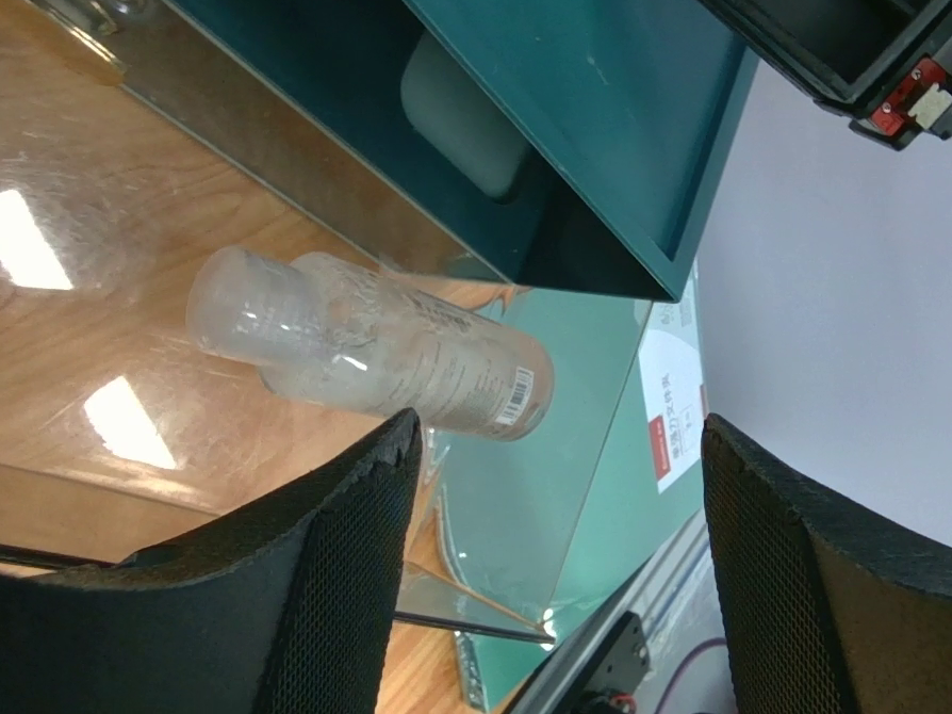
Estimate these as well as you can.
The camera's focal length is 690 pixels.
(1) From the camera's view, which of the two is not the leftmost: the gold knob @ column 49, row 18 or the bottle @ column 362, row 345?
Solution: the bottle
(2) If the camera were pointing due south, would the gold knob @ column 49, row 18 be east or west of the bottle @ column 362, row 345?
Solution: east
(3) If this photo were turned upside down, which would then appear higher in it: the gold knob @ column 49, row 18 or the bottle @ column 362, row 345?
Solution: the bottle
